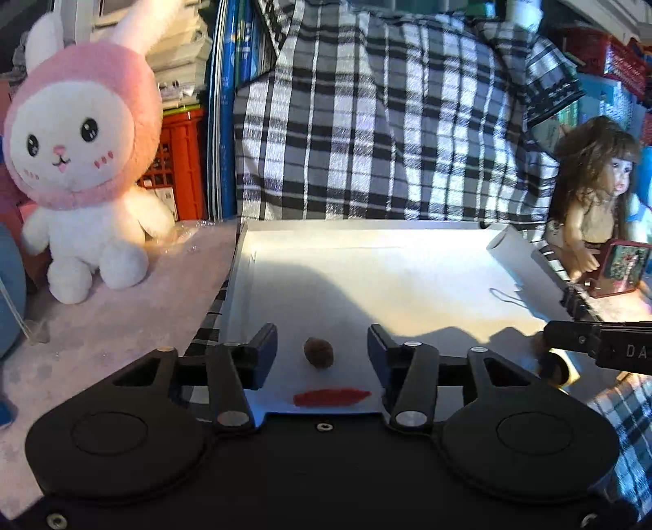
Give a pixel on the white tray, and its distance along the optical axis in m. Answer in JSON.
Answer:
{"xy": [366, 265], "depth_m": 0.285}

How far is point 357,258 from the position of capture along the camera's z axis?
11.44 inches

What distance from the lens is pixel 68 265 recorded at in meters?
0.213

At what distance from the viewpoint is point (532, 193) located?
12.85 inches

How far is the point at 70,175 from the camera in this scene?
0.566 feet

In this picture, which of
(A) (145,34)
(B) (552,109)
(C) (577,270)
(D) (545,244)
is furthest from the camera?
(D) (545,244)

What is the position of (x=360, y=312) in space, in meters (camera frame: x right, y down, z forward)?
(0.029, 0.044, 0.236)

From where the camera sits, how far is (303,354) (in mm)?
199

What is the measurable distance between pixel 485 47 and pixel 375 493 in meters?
0.423

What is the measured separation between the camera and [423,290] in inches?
10.37

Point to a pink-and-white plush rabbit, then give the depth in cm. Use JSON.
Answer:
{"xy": [82, 171], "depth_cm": 17.8}

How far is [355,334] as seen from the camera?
21.8 centimetres

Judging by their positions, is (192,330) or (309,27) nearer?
(192,330)

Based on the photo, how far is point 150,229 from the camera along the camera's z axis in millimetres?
273

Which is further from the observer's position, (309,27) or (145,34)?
(309,27)

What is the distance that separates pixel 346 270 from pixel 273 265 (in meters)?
0.067

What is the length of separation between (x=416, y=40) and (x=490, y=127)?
137 millimetres

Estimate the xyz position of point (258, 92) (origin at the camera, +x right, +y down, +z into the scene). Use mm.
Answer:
(-64, -160, 264)

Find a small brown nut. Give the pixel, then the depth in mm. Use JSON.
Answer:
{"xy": [318, 353], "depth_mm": 191}

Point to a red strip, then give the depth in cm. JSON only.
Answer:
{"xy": [331, 396], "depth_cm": 16.8}

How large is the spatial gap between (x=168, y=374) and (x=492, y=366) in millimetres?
97
